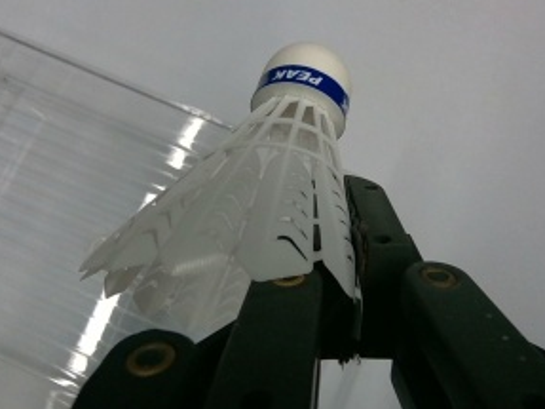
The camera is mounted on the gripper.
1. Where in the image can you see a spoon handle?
I can't find the spoon handle in this picture.
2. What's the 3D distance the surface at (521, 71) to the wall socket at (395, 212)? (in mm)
This image doesn't seem to have a wall socket in it.
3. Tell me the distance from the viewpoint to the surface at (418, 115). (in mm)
264 millimeters.
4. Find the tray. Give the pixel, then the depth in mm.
(0, 189), 258 millimeters
